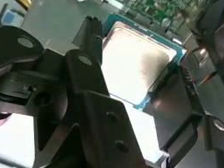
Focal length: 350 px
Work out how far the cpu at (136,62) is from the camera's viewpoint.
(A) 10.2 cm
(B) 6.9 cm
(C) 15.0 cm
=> (C) 15.0 cm
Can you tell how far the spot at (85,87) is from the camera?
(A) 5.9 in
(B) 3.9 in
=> (B) 3.9 in
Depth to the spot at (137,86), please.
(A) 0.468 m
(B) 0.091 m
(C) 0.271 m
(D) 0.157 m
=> (D) 0.157 m
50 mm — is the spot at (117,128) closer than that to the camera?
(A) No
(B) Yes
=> (A) No
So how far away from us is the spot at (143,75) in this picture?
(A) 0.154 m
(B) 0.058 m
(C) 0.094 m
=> (A) 0.154 m
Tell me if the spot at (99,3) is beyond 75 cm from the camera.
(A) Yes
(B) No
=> (B) No
